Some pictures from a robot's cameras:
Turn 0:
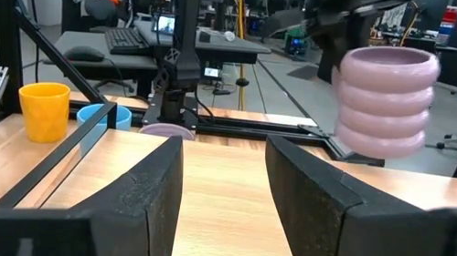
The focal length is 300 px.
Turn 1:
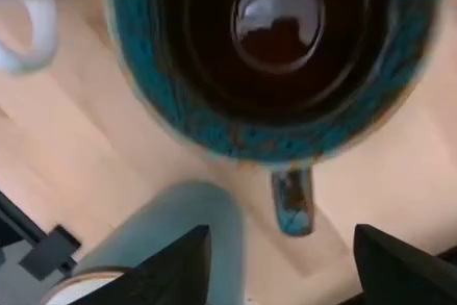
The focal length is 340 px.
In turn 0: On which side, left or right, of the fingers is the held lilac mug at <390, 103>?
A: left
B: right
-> B
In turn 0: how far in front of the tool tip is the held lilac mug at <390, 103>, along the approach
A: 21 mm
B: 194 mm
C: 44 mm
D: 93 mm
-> B
